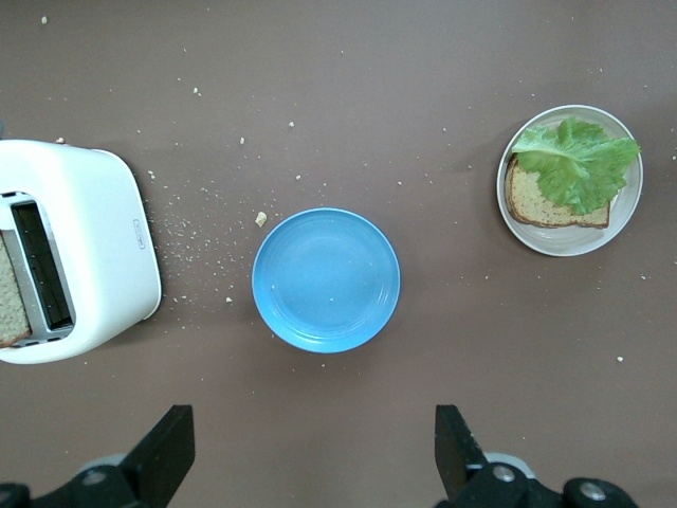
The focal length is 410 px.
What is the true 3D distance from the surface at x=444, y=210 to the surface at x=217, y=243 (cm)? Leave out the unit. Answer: 31.5
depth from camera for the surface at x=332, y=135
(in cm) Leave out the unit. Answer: 54.4
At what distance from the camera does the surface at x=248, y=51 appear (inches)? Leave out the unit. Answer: 20.7
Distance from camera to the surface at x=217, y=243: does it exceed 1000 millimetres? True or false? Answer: False
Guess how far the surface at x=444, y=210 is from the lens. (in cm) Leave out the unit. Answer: 56.4
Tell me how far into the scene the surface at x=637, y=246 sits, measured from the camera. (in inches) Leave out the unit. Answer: 22.8
